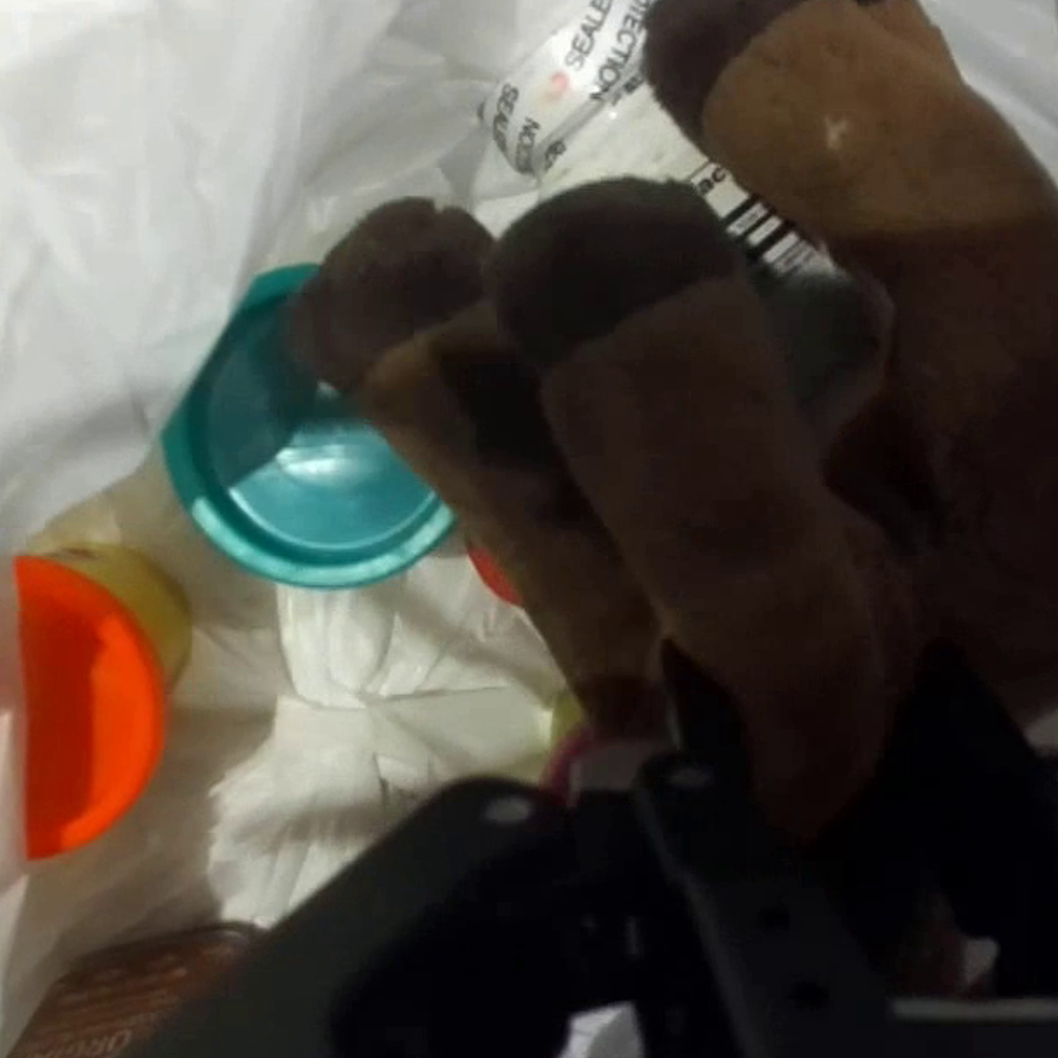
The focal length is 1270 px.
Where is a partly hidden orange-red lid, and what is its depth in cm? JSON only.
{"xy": [83, 643], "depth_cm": 20.3}
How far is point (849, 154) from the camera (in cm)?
13.9
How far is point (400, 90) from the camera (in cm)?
22.9
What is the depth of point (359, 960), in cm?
9.8
